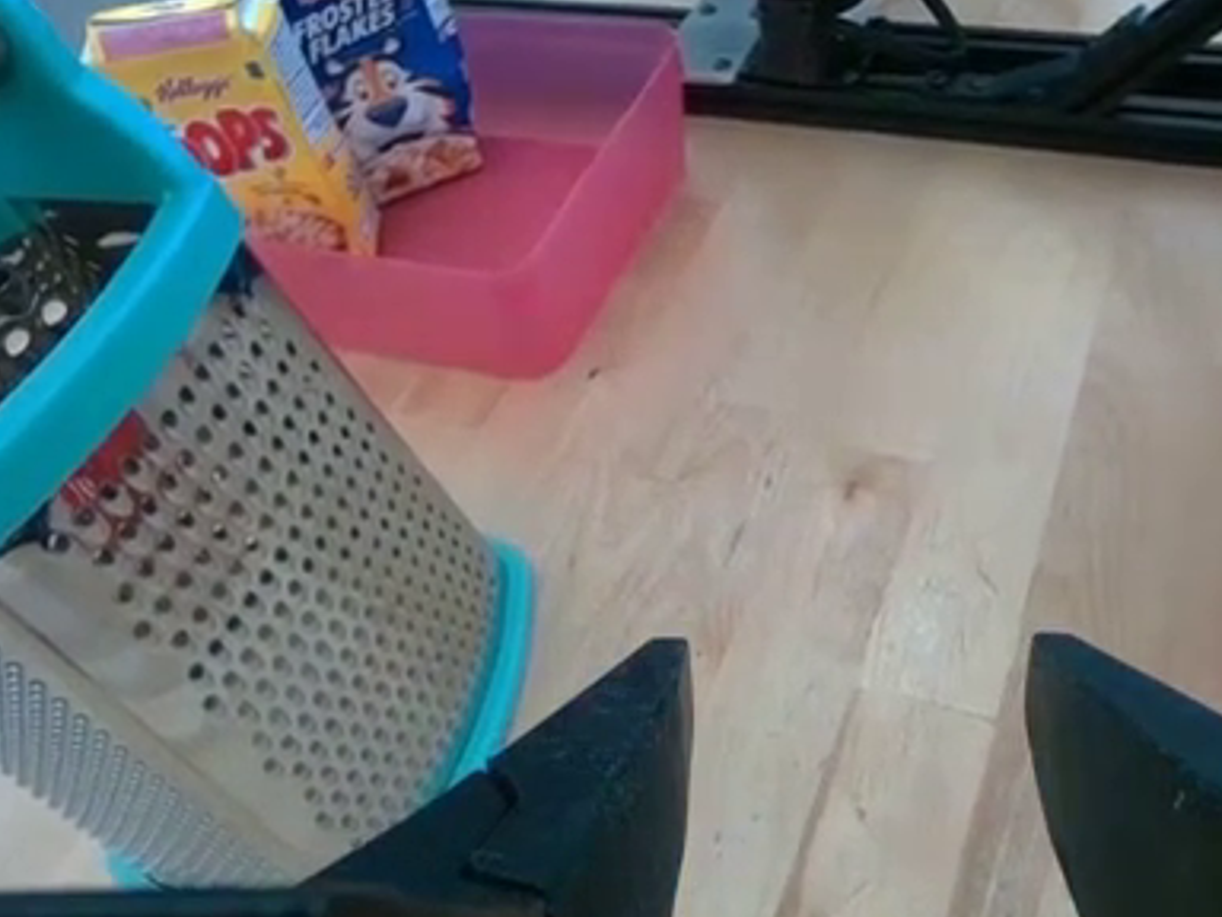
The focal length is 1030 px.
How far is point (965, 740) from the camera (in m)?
0.32
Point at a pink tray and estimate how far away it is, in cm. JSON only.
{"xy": [568, 208], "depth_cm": 41.3}
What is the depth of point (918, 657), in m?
0.34
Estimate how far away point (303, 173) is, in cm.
46.5
